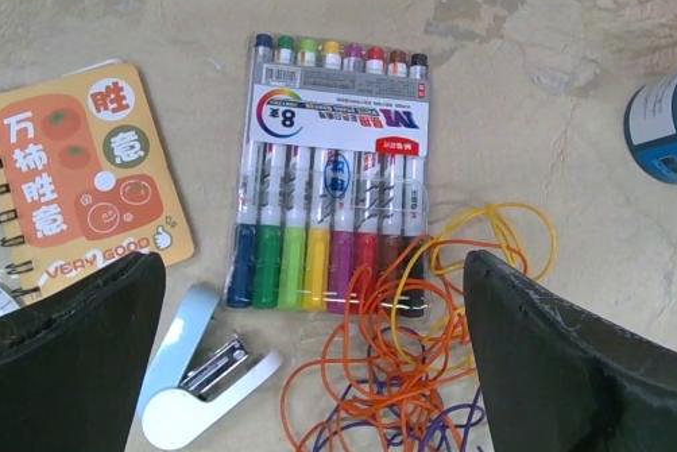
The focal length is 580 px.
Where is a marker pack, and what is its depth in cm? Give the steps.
Pixel: (331, 221)
Edges: (325, 311), (338, 41)
Size in the image = sqrt((338 - 325)^2 + (311 - 41)^2) = 270 px
Real size: about 14.0 cm
Distance from the camera = focal length * real size / size in the image = 580 * 14.0 / 270 = 30.1 cm
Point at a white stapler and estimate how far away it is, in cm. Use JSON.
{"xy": [184, 406], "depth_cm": 25.6}
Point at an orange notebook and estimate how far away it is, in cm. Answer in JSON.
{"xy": [65, 146], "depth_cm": 27.8}
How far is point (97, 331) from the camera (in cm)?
10.7
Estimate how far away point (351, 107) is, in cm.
30.2
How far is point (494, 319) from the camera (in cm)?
12.0
